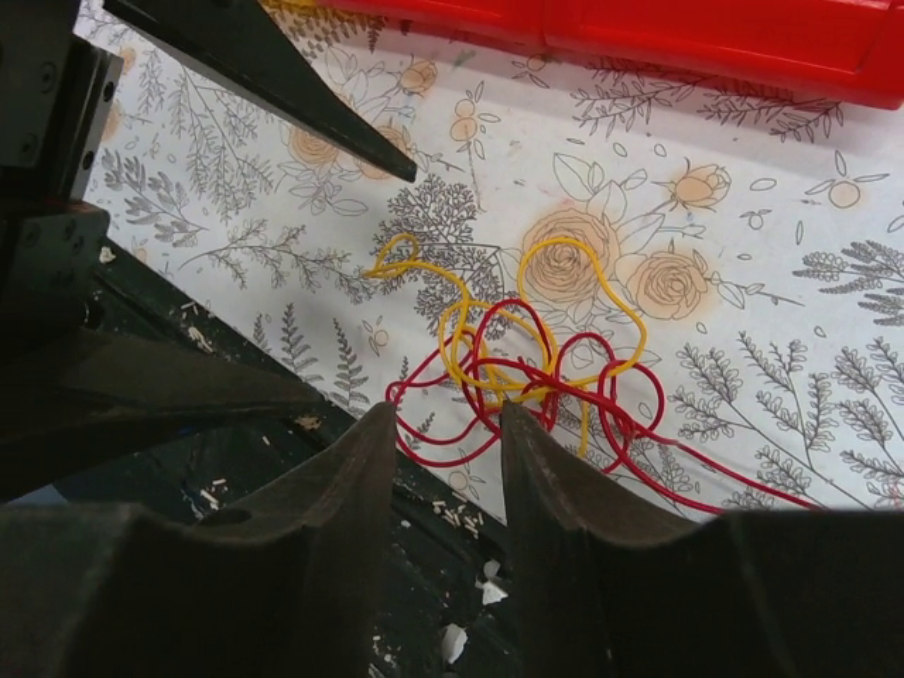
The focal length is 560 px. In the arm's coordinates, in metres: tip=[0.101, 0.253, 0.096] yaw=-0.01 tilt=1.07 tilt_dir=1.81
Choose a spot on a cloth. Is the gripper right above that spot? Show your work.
Cloth: at (739, 211)
Spot straight below the gripper: (533, 419)
Gap right in the picture ≈ 0.079 m
Gap up in the picture ≈ 0.076 m
Picture right, in the arm's axes = (cos(yaw), sin(yaw)) = (cos(-0.01), sin(-0.01)) = (1.000, -0.010)
Picture up, in the arm's axes = (-sin(yaw), cos(yaw)) = (0.010, 1.000)
Move = gap right · picture right + gap up · picture up = 0.079 · (1.000, -0.010) + 0.076 · (0.010, 1.000) = (0.080, 0.075) m
Target = tip + move = (0.101, 0.253) + (0.080, 0.075) = (0.181, 0.328) m
Distance to move = √(0.080² + 0.075²) = 0.110 m
Lined up (within 0.02 m)? 0.110 ≥ 0.02, so no
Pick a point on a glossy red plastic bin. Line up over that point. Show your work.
Glossy red plastic bin: at (827, 48)
Spot straight below the gripper: (533, 419)
Gap right in the picture ≈ 0.104 m
Gap up in the picture ≈ 0.110 m
Picture right, in the arm's axes = (cos(yaw), sin(yaw)) = (cos(-0.01), sin(-0.01)) = (1.000, -0.010)
Picture up, in the arm's axes = (-sin(yaw), cos(yaw)) = (0.010, 1.000)
Move = gap right · picture right + gap up · picture up = 0.104 · (1.000, -0.010) + 0.110 · (0.010, 1.000) = (0.105, 0.109) m
Target = tip + move = (0.101, 0.253) + (0.105, 0.109) = (0.206, 0.362) m
Distance to move = √(0.105² + 0.109²) = 0.151 m
Lined up before moving (within 0.02 m)? 0.151 ≥ 0.02, so no
